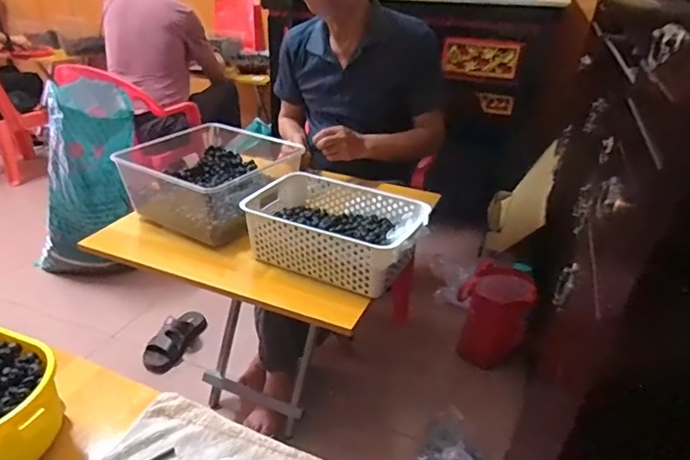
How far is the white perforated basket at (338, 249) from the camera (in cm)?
94.5
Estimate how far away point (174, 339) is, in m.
1.450
